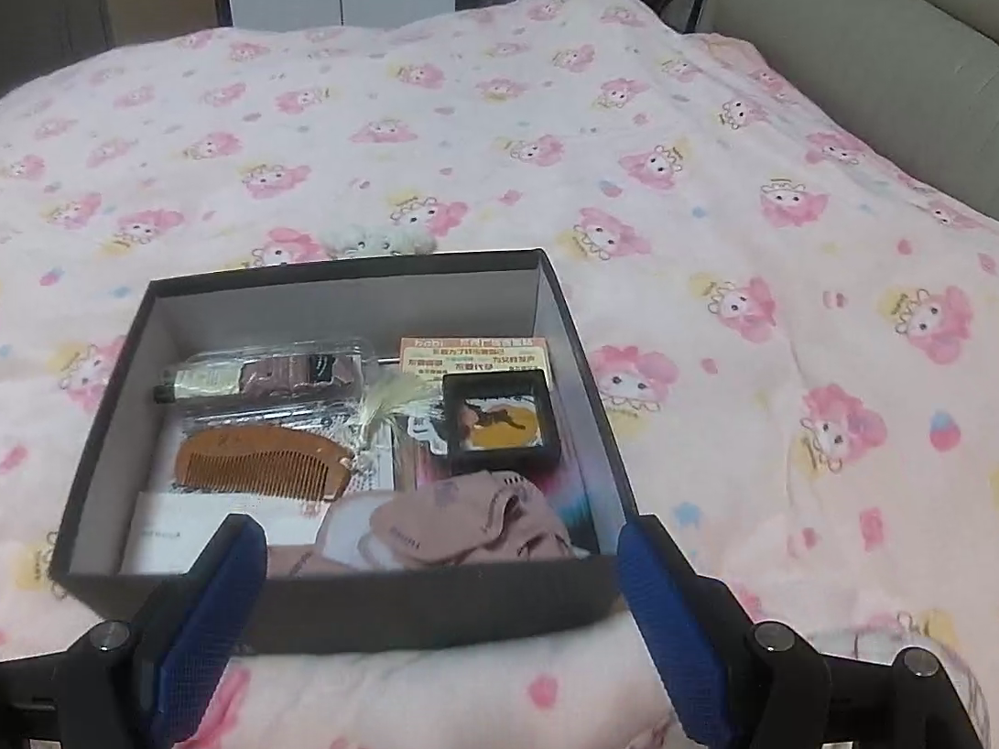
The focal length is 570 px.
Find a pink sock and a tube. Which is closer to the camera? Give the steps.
Pink sock: at (448, 530), depth ≈ 29.0 cm
Tube: at (200, 379), depth ≈ 36.9 cm
Depths: 29.0 < 36.9
Answer: pink sock
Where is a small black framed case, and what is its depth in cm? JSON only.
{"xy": [499, 427], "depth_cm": 36.2}
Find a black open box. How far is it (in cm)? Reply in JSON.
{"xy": [348, 610], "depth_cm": 25.0}
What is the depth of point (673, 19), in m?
1.20
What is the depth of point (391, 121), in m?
0.73
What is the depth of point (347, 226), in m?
0.54
